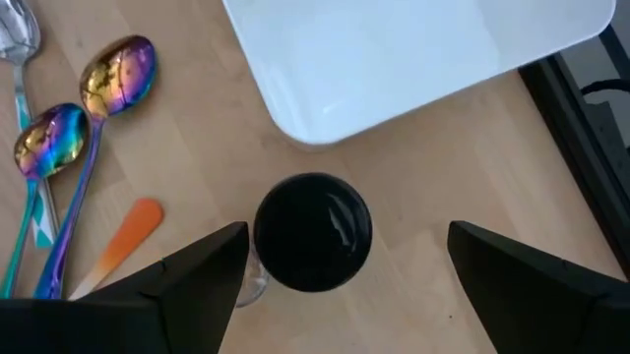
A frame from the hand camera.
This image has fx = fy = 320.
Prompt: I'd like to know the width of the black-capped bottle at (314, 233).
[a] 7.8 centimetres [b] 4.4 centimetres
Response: [b]

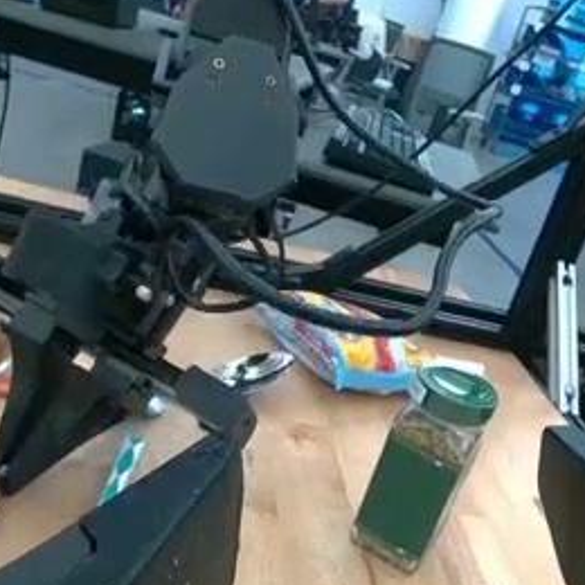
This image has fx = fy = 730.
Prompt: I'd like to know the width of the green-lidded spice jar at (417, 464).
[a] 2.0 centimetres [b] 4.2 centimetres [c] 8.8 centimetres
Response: [b]

